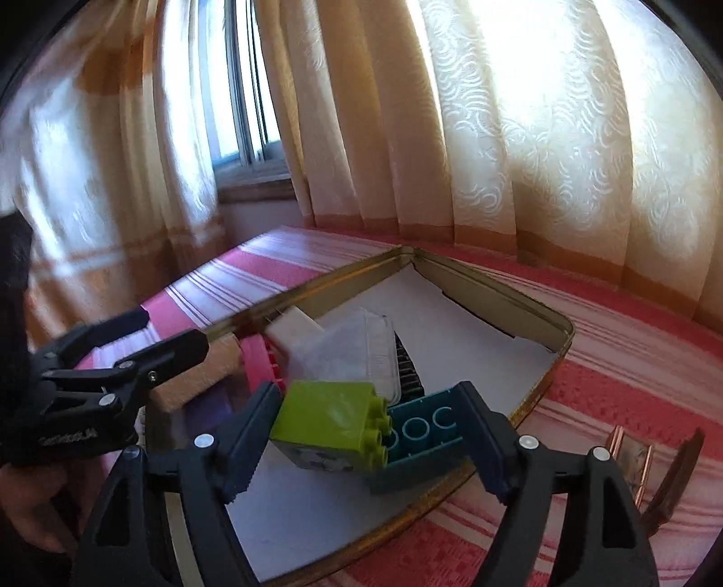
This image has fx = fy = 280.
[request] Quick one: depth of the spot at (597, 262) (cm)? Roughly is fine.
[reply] 26
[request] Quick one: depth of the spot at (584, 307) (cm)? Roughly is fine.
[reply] 25
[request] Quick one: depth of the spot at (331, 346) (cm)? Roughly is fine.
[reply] 15
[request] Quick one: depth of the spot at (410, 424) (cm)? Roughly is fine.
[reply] 13
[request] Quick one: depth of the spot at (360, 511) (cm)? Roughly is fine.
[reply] 12
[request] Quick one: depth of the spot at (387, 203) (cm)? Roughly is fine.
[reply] 41
